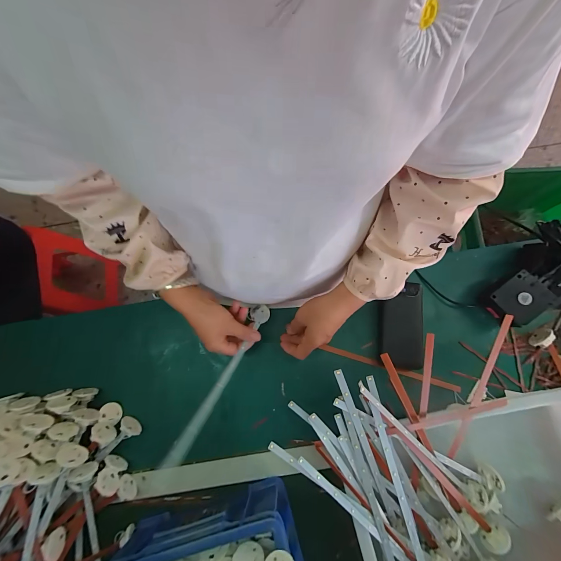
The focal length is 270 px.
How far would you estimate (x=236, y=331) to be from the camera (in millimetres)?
434

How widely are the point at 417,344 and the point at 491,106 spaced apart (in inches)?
14.56

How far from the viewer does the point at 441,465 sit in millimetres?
384

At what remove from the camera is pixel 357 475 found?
1.219 ft

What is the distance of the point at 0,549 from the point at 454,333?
0.810 meters

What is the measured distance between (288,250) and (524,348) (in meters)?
0.518

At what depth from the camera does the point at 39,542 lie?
393mm

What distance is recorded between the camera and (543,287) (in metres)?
0.452

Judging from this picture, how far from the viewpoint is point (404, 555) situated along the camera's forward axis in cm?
36.9

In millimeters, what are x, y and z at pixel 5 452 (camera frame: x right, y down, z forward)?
(-379, 237, 367)

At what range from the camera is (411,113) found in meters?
0.169

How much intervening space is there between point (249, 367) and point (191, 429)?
0.156m

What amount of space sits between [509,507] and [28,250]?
1300 mm

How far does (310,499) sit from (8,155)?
596mm

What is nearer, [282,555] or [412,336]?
[282,555]

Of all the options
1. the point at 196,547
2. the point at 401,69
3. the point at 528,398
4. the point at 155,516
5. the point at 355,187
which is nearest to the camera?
the point at 401,69

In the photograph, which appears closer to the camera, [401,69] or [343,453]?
[401,69]

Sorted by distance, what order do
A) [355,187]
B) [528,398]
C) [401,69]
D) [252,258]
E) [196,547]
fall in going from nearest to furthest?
[401,69]
[355,187]
[252,258]
[196,547]
[528,398]

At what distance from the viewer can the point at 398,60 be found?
0.486 ft

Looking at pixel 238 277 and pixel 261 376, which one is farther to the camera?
pixel 261 376

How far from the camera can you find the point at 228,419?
0.472 m

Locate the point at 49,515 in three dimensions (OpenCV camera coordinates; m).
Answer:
(-0.346, 0.352, 0.399)

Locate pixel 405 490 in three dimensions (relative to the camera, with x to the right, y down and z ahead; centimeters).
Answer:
(16.9, 28.4, 36.0)
